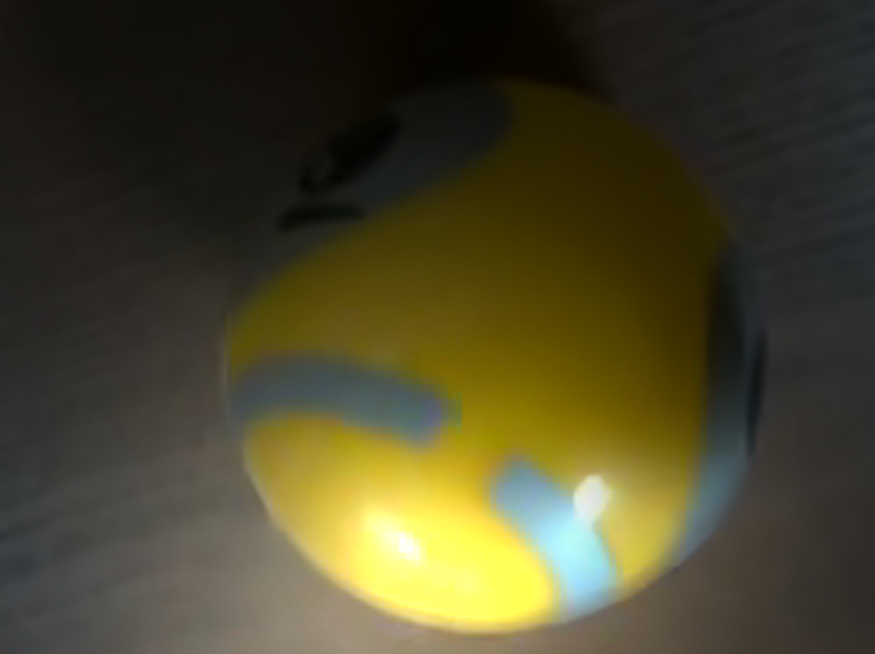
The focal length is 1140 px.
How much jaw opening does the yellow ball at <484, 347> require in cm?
5.0 cm
